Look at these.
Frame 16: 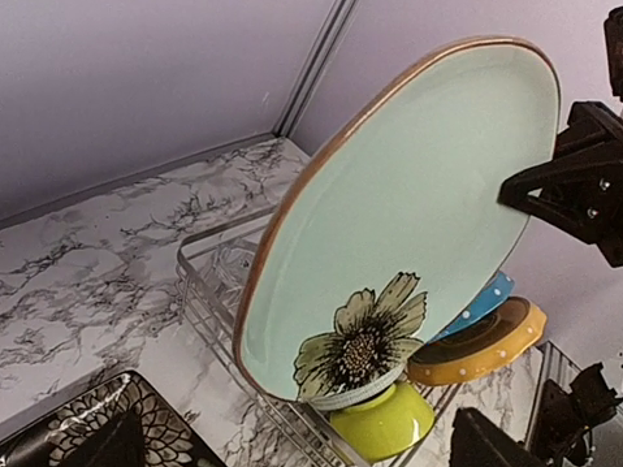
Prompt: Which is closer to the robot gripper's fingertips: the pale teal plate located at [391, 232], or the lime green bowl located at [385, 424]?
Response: pale teal plate

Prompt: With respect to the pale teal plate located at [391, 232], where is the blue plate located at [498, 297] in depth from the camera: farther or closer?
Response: farther

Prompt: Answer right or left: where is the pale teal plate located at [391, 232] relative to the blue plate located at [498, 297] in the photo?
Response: left

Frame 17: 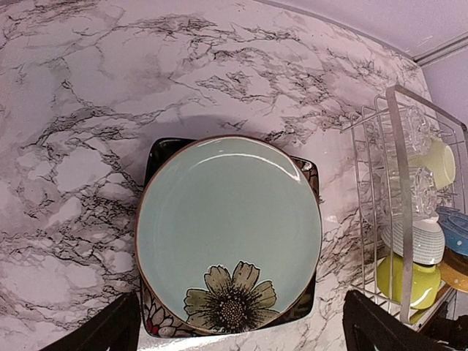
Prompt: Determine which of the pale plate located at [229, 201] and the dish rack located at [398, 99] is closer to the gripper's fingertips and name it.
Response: pale plate

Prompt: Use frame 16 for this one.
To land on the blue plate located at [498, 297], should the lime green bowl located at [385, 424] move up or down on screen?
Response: up

